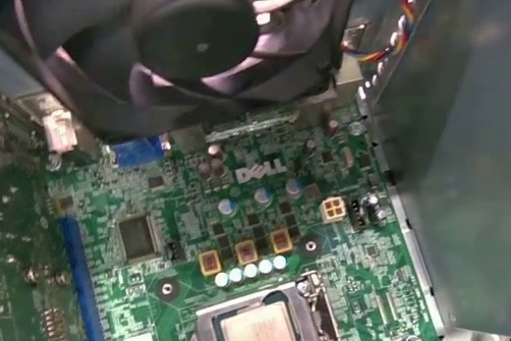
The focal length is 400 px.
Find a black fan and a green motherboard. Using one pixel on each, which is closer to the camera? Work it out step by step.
Black fan: at (147, 56), depth ≈ 11.7 cm
Green motherboard: at (244, 275), depth ≈ 20.3 cm
Depths: 11.7 < 20.3
Closer to the camera: black fan
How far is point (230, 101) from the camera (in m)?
0.163
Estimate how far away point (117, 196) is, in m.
0.205
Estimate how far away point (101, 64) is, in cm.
12.6
